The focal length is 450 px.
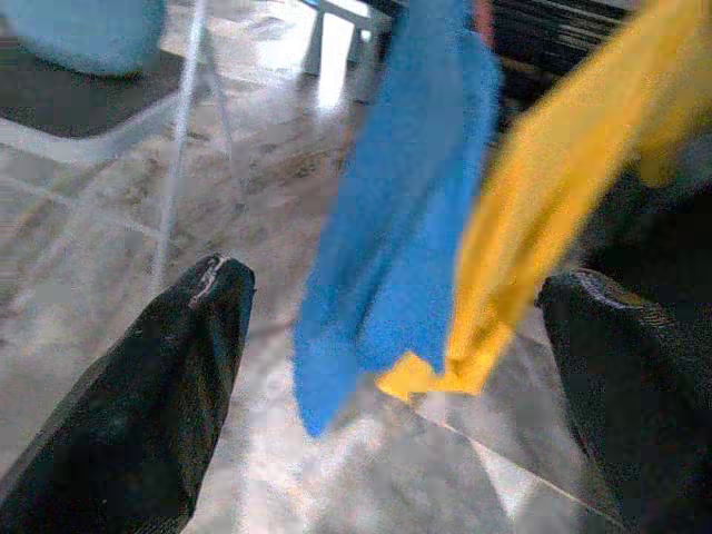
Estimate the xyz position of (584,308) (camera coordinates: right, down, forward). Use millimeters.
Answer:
(43, 9, 84)

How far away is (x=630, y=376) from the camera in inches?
2.79

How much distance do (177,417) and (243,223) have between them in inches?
44.24

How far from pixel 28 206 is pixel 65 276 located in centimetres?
25.4

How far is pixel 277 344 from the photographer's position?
36.95 inches

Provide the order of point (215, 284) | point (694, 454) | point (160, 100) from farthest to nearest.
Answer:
point (160, 100) > point (215, 284) > point (694, 454)

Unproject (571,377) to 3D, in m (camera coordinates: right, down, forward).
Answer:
(0.044, 0.024, 0.093)

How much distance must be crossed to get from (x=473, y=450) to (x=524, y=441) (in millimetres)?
110

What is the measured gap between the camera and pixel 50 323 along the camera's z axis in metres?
0.891

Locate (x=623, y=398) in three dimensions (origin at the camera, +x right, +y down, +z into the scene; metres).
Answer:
(0.044, 0.022, 0.073)

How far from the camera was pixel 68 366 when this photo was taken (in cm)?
84.3

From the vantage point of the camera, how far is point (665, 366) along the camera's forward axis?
0.064m

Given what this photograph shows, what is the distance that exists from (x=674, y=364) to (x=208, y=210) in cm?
118.8

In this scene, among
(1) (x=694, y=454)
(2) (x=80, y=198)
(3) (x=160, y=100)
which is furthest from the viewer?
(2) (x=80, y=198)

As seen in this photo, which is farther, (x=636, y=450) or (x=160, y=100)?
(x=160, y=100)

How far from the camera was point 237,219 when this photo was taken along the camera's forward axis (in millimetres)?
1157

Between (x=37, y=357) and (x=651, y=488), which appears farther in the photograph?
(x=37, y=357)

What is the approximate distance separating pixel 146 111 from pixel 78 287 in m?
0.435

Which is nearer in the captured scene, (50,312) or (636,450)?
(636,450)

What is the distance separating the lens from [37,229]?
40.63 inches

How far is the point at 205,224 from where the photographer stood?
1.129 meters

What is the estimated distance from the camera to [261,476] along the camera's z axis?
77.3 cm

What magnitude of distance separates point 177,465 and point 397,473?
831 mm
